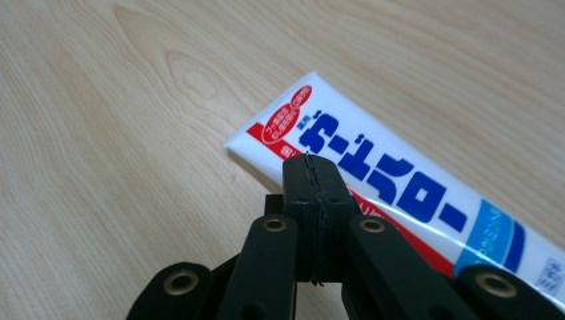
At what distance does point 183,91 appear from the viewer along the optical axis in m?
0.158

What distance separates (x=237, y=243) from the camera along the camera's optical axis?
0.125 m

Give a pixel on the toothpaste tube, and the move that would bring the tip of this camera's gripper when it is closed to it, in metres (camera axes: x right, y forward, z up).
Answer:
(401, 200), offset (0.043, 0.014, -0.011)

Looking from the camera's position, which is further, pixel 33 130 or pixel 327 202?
pixel 33 130

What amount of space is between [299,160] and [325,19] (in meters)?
0.112

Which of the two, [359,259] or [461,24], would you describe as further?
[461,24]

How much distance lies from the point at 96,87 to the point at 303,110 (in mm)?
117

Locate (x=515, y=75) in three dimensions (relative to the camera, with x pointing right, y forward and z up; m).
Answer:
(0.126, 0.155, 0.046)

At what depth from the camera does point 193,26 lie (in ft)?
0.584

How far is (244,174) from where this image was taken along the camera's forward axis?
13.8cm

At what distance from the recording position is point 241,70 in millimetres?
163

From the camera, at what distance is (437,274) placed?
2.15 inches

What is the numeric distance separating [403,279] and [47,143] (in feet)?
0.572

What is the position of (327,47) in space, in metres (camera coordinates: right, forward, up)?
(0.026, 0.167, 0.065)

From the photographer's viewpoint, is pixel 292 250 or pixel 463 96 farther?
pixel 463 96

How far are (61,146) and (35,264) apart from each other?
0.057 m

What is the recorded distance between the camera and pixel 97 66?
6.60 inches

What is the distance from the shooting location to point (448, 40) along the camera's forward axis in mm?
167
